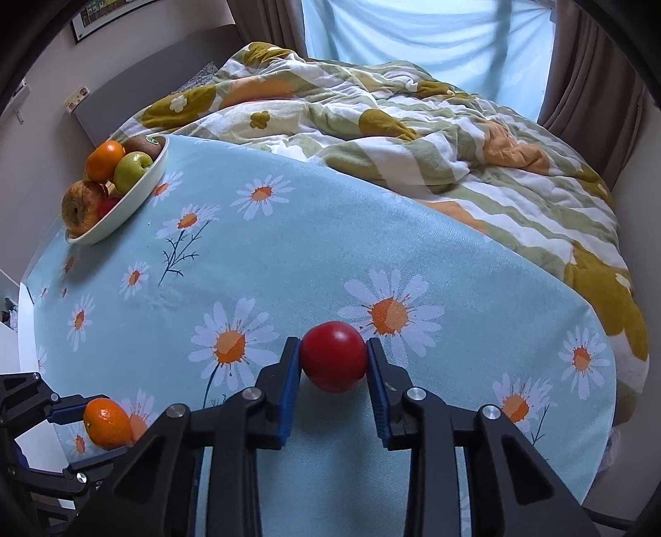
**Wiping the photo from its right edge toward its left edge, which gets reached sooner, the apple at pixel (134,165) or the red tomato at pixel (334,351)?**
the red tomato

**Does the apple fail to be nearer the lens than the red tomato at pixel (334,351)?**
yes

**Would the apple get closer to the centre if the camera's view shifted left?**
yes

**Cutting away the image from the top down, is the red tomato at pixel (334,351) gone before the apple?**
no

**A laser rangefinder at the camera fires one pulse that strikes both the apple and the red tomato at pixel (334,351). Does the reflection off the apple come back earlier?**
no

